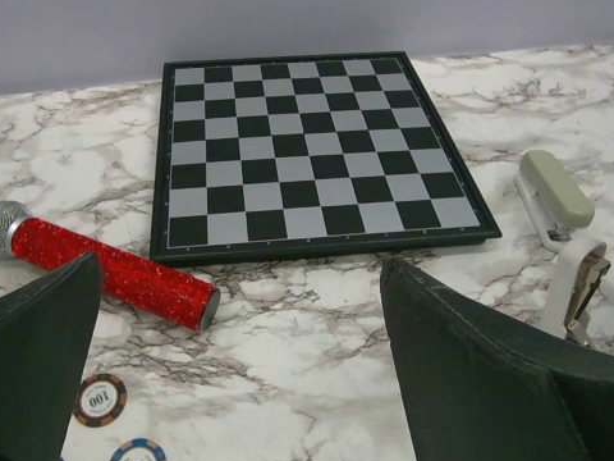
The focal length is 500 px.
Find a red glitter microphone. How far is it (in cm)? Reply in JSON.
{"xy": [8, 232], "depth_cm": 43.0}
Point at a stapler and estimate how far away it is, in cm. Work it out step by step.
Position in the image: (559, 210)
Endpoints: (528, 212), (572, 179)
Apparent size = √((572 - 528)² + (212 - 179)²) = 55 px
True size ≈ 4.9 cm
Depth = focal length · true size / apparent size = 500 · 4.9 / 55 = 44.5 cm
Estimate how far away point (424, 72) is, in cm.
66.4
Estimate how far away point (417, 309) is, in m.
0.116
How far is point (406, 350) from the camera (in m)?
0.125
